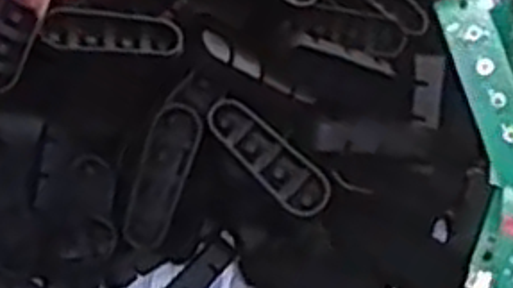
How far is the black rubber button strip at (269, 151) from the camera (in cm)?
36.7
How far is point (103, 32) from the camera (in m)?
0.37
